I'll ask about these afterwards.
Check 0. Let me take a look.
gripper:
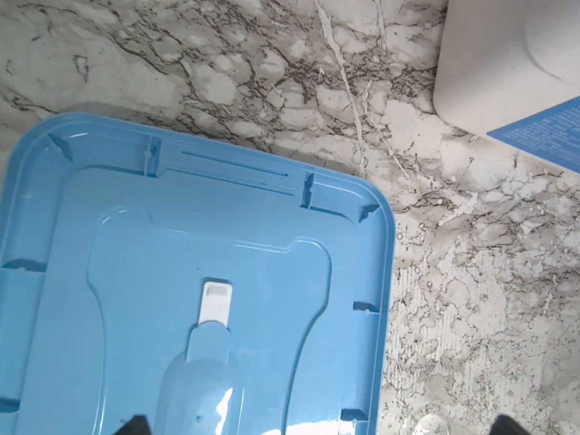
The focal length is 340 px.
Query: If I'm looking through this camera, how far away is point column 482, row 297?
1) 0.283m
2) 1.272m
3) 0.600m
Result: 1)
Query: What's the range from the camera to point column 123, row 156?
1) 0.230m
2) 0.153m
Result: 1)
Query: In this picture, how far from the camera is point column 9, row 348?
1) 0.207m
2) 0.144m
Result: 1)
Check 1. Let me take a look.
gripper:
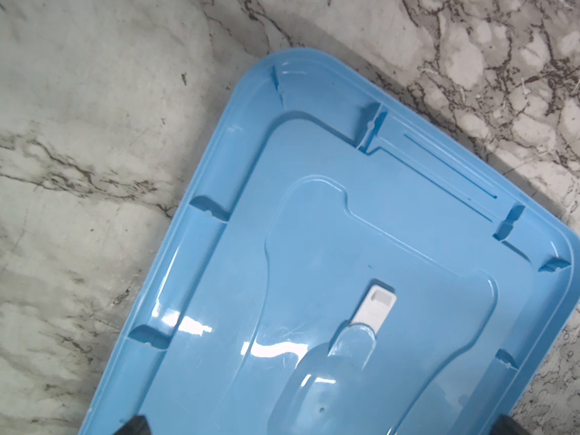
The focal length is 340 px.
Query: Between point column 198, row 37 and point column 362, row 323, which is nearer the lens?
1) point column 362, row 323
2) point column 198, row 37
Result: 2)
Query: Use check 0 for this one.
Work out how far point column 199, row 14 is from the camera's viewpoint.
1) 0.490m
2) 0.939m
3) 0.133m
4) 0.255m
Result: 4)
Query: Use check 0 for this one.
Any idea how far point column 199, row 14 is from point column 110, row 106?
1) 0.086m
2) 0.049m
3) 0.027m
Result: 1)
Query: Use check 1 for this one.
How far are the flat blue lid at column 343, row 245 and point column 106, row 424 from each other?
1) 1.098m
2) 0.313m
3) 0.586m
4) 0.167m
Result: 4)
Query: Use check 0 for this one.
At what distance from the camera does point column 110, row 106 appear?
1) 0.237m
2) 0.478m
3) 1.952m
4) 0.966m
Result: 1)
